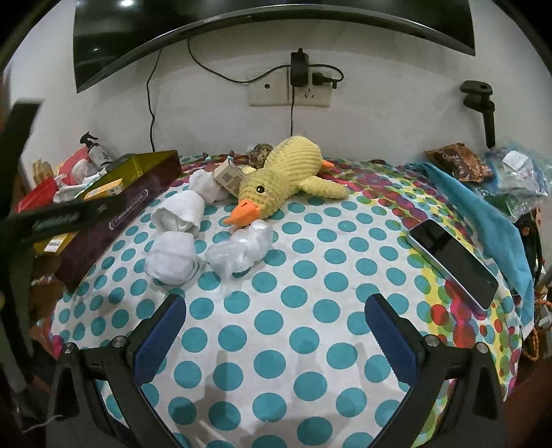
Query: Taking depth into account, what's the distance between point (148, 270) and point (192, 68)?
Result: 45.2 cm
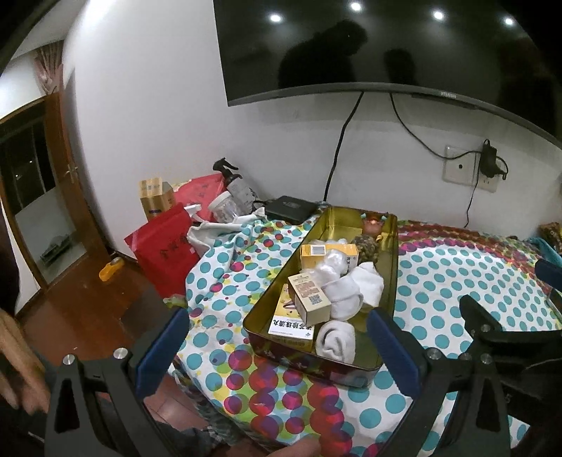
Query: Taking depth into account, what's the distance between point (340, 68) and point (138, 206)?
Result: 116.9 cm
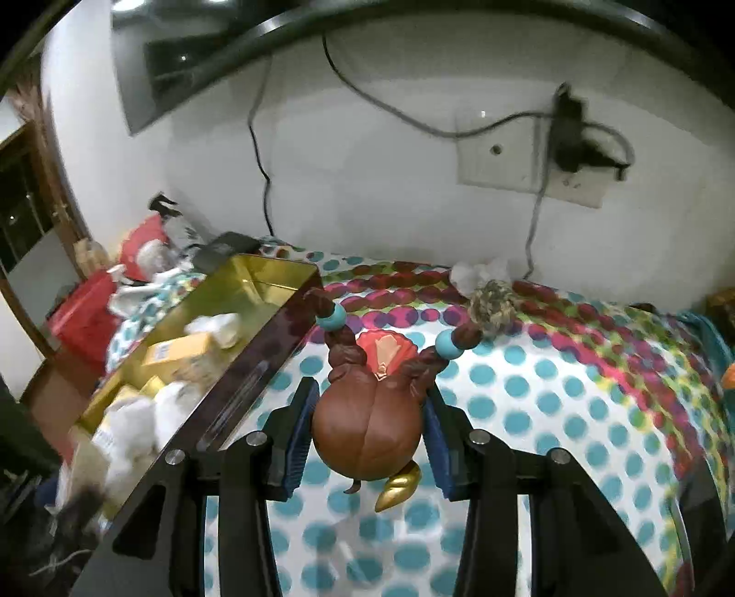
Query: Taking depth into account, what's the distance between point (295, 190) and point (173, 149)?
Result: 32.8 cm
